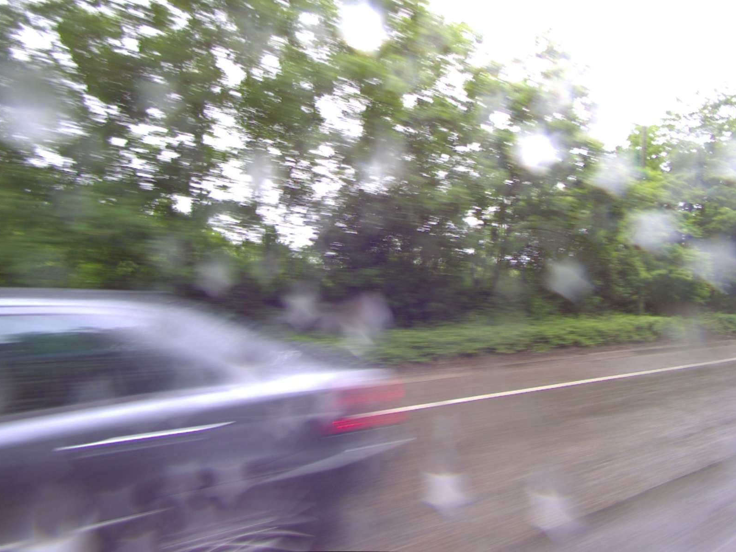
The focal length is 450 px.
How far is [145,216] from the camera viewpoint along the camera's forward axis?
5.91m

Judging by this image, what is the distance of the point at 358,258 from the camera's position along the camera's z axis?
27.0 feet

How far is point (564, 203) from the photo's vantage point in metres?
10.6

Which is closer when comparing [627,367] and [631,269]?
[627,367]

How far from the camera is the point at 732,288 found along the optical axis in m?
19.0

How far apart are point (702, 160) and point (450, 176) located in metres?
14.0

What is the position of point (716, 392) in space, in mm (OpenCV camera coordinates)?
(4858, 1562, 6550)

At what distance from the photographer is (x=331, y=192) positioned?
1198 centimetres

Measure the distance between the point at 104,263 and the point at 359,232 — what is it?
15.0 feet

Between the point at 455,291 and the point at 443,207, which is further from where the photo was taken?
the point at 455,291

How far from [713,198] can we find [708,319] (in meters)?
4.93

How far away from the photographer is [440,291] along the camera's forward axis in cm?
930

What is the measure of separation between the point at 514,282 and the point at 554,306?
5.04ft

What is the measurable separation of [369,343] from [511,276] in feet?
35.9

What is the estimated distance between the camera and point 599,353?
30.9ft

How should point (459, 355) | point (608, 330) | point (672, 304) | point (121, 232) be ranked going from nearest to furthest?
point (121, 232), point (459, 355), point (608, 330), point (672, 304)

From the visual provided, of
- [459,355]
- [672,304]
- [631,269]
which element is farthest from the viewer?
[672,304]

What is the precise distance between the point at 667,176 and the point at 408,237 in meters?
11.0

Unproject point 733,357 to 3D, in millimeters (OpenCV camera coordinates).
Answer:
(7538, 1611, 9714)

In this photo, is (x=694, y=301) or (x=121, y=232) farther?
(x=694, y=301)

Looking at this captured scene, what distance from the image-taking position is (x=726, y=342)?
11916 mm

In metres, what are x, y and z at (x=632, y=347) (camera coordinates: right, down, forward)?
(5.71, 1.48, 10.07)

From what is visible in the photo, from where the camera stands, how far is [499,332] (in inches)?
346
